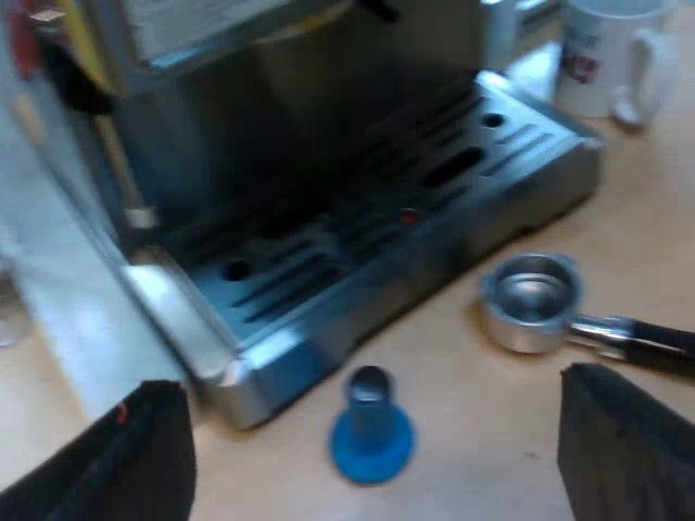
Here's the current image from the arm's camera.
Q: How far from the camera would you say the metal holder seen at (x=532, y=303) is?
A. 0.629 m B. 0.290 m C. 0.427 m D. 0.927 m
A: C
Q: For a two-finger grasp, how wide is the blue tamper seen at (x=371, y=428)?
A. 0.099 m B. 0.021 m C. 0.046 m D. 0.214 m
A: C
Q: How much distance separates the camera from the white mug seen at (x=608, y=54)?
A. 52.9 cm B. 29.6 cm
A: A
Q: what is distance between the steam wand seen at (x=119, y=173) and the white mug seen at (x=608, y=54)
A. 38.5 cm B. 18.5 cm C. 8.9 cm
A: A
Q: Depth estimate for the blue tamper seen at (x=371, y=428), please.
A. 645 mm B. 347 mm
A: B
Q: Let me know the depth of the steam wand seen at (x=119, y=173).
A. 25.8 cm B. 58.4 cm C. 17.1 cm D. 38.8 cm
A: D
